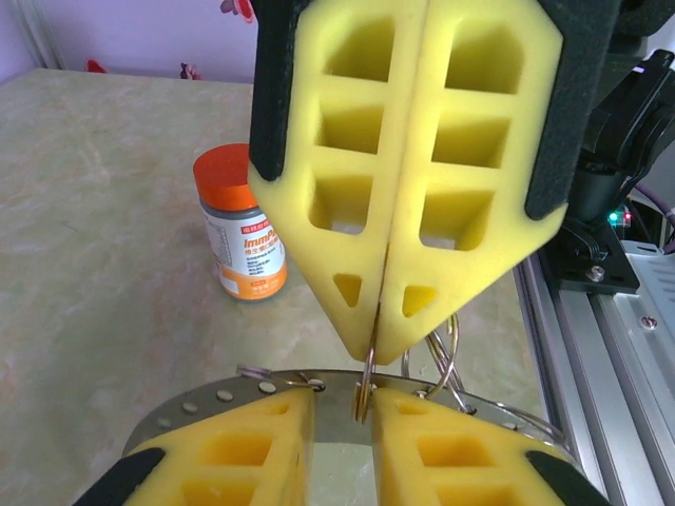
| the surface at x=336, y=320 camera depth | 7.2 cm |
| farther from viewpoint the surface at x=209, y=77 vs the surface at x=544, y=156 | The surface at x=209, y=77 |
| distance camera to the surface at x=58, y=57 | 70.7 cm |
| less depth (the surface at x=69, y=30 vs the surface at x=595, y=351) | The surface at x=595, y=351 |
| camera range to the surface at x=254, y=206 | 25.7 cm |
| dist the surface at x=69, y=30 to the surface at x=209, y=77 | 23.8 cm |
